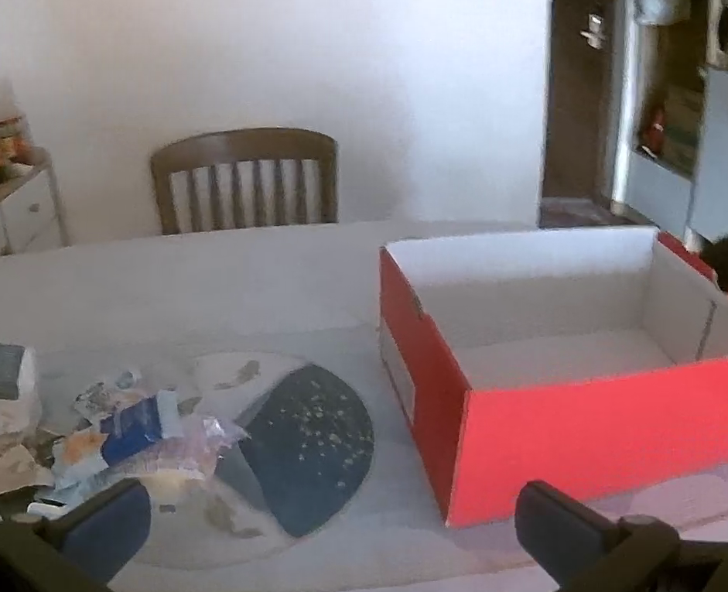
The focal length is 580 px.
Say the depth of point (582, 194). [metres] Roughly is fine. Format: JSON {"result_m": 3.2}
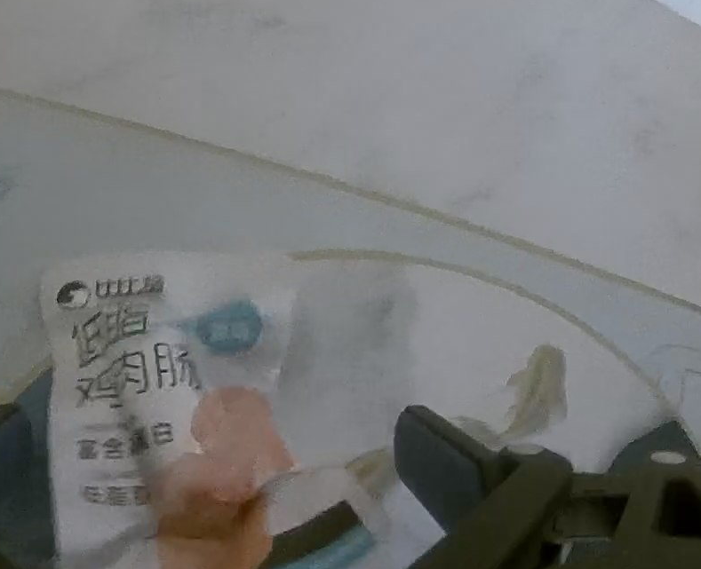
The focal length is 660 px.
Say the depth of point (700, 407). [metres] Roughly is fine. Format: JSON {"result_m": 0.2}
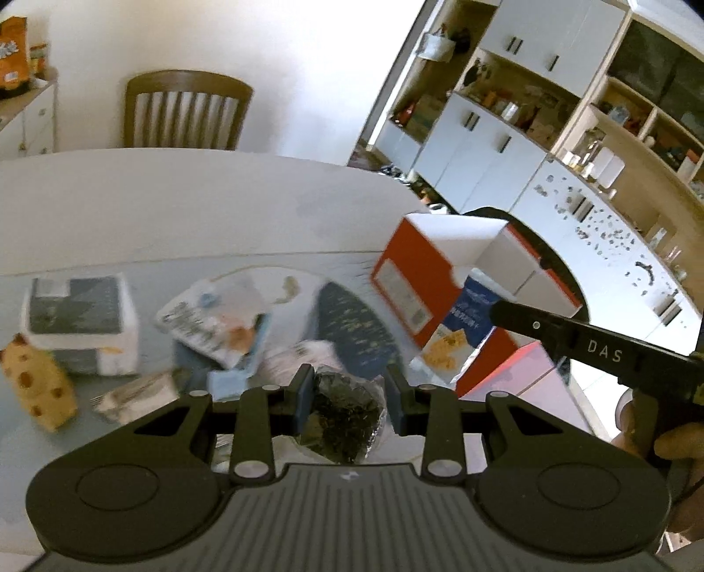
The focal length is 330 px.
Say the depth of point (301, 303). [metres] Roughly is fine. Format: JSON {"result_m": 0.4}
